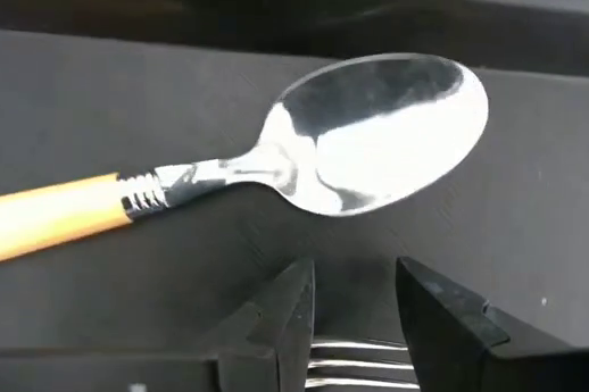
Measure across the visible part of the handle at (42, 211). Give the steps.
Real size ≈ 1.5 cm
Opposite edges: (37, 188), (50, 246)
Size in pixels = √((50 − 37)² + (246 − 188)²) = 59 px
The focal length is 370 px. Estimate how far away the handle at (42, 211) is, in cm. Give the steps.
Distance from the camera = focal length × real size ÷ size in pixels = 370 × 1.5 ÷ 59 = 9.4 cm
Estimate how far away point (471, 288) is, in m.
0.121
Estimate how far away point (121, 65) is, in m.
0.100
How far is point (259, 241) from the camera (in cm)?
10.8
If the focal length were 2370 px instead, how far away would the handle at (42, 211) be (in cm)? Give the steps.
Distance from the camera = focal length × real size ÷ size in pixels = 2370 × 1.5 ÷ 59 = 60.3 cm
